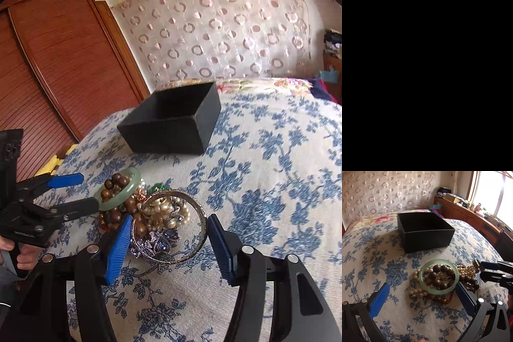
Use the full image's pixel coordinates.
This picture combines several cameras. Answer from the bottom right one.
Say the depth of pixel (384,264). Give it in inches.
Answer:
approximately 6.1 in
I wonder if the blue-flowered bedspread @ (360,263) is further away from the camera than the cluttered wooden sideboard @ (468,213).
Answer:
nope
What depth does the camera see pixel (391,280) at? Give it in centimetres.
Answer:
approximately 13.5 cm
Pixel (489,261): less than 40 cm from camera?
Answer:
yep
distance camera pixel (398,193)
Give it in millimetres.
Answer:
approximately 1354 mm
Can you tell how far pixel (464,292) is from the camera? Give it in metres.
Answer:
approximately 0.083 m
